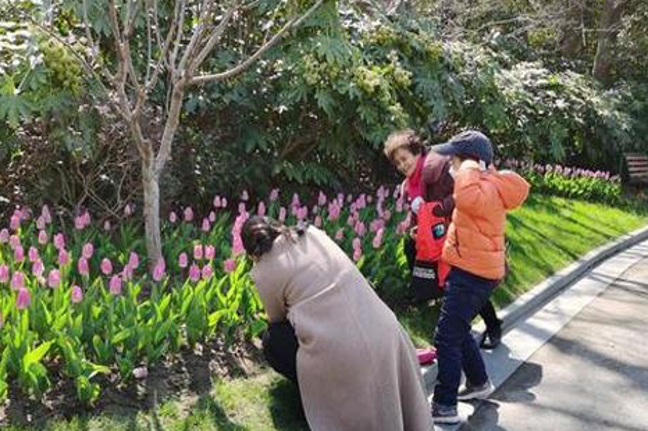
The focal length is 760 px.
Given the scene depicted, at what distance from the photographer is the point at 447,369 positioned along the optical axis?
3975 mm

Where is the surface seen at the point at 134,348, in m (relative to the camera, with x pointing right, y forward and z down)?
(-0.92, 3.64, 0.64)

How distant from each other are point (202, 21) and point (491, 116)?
4988 mm

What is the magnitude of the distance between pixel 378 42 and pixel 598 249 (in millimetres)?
3566

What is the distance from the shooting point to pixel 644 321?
6.16 meters

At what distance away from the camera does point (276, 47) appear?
662cm

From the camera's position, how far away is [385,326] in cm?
347

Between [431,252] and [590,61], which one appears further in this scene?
[590,61]

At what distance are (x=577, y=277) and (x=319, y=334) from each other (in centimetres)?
494

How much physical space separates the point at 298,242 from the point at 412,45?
14.4 ft

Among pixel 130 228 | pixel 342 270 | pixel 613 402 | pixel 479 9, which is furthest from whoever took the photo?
pixel 479 9

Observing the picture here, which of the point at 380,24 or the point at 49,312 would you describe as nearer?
the point at 49,312

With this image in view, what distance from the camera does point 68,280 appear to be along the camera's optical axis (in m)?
4.55

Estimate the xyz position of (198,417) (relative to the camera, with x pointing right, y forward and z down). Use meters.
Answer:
(-0.59, 3.54, 0.95)

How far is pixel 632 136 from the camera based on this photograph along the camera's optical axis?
1480 cm

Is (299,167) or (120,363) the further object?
(299,167)

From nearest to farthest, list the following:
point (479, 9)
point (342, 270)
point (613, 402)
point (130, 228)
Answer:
point (342, 270) < point (613, 402) < point (130, 228) < point (479, 9)

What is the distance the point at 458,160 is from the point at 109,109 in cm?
271

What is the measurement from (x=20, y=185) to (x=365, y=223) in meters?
2.76

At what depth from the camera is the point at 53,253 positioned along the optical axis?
4662 millimetres

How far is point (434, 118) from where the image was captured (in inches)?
303

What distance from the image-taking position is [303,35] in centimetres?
649

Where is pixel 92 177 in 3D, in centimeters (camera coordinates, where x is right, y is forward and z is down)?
(-175, 565, -29)
